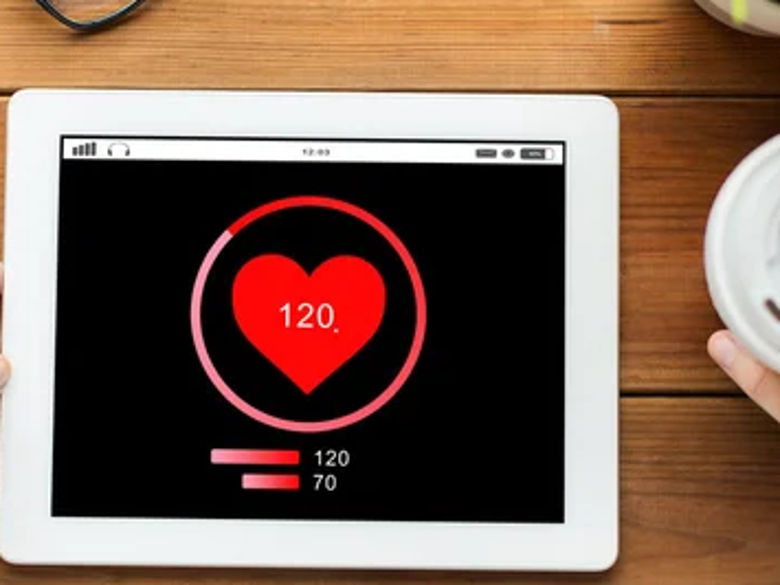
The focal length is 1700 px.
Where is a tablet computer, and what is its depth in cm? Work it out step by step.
Position in the image: (310, 333)
Edges: (3, 328), (614, 333)
Size in pixels = √((614 - 3)² + (333 - 328)²) = 611 px
Physical size ≈ 23.5 cm
Distance = focal length · physical size / size in pixels = 1700 · 23.5 / 611 = 65.4 cm
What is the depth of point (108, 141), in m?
0.658
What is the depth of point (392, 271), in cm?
65.6
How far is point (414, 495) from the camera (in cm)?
65.3
